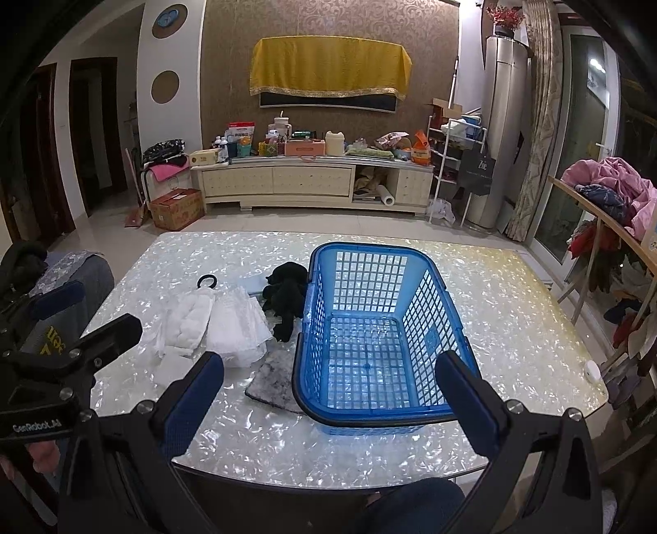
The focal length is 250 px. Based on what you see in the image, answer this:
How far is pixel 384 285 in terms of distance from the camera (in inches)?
16.23

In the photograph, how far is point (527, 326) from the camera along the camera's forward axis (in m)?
0.43

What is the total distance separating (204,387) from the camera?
86 mm

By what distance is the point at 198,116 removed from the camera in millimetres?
1574

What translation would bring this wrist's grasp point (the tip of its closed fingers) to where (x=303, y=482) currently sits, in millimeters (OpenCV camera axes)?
(-33, 205, 97)

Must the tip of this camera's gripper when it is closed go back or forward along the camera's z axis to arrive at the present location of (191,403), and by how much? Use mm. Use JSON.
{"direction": "back", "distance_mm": 55}

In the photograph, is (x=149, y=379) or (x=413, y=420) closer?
(x=413, y=420)

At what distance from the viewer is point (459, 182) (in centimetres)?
156.1

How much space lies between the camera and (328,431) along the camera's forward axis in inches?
10.79

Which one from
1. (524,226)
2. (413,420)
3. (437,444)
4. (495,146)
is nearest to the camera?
(413,420)

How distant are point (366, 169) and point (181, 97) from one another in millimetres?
1738

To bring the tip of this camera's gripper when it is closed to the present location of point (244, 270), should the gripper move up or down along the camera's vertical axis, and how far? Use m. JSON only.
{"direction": "up", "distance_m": 0.056}

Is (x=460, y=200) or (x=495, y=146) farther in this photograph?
(x=460, y=200)

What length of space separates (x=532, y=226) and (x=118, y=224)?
147.65 inches

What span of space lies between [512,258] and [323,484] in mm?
796

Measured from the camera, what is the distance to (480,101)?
1.46 meters

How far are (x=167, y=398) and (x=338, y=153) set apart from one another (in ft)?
5.82

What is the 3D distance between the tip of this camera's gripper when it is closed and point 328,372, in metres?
0.24

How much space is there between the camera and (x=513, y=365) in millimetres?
357

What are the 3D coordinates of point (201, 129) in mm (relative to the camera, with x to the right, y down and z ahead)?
(-1098, -1284, 1661)

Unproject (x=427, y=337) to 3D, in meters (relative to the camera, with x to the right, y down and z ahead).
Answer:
(0.138, 0.082, 0.334)

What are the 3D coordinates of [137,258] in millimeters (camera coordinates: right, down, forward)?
(-1267, -141, 1296)

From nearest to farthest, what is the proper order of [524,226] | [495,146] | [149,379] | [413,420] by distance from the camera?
[413,420] → [149,379] → [495,146] → [524,226]

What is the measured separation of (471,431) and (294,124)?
2.10 meters

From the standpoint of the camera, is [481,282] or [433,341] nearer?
[433,341]

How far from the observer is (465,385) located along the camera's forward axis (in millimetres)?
79

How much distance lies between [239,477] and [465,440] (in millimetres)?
303
